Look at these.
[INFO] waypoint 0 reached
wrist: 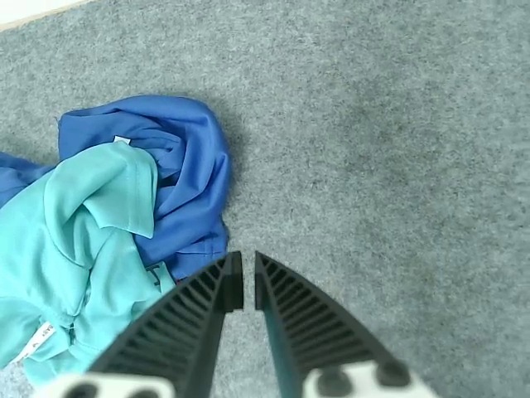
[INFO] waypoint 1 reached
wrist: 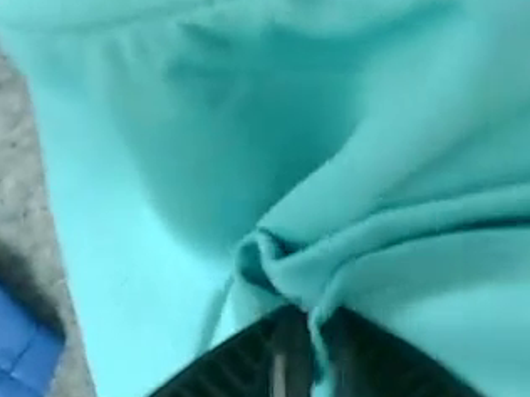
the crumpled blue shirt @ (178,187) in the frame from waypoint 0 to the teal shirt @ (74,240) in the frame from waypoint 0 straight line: 7.5 centimetres
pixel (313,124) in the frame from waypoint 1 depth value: 12.8 centimetres
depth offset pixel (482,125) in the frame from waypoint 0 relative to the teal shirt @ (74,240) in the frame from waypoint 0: 4.8 centimetres
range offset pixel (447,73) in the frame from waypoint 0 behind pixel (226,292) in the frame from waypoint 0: 17.8 centimetres
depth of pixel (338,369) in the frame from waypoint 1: 12.2 centimetres
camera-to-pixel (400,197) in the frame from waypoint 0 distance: 28.9 centimetres
